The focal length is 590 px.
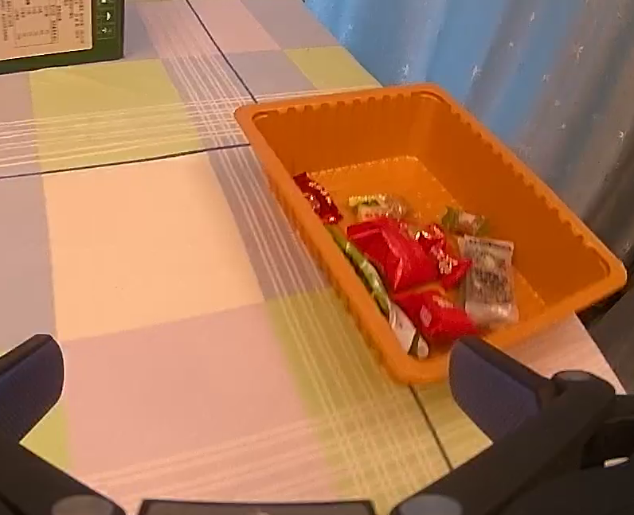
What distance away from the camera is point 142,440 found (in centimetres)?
33.3

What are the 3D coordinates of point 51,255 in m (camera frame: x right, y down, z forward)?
(-0.196, 0.001, 0.413)

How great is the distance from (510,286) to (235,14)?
52.1cm

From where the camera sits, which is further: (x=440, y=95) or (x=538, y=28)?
(x=538, y=28)

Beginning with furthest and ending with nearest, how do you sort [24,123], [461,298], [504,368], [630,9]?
[630,9], [24,123], [461,298], [504,368]

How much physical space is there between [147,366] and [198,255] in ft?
0.345

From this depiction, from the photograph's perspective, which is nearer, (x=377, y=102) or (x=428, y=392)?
(x=428, y=392)

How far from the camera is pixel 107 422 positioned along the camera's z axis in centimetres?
33.6

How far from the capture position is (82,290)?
0.397 meters

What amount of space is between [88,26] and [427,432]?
0.512 metres

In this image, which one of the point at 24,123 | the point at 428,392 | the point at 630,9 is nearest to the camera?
the point at 428,392

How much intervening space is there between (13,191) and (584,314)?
4.972 feet

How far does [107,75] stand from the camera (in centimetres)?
58.2

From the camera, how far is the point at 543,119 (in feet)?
3.859

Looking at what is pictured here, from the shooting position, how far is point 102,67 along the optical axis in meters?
0.593

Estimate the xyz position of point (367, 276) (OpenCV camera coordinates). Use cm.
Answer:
(3.5, 1.3, 41.5)

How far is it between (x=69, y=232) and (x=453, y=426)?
31.4cm

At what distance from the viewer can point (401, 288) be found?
432 millimetres

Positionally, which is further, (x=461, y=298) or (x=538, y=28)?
(x=538, y=28)

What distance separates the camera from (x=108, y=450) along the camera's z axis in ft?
1.059

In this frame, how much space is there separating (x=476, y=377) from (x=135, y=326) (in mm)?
305

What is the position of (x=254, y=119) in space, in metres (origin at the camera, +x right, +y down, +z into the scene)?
(-0.050, -0.112, 0.474)

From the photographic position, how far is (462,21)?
3.258ft
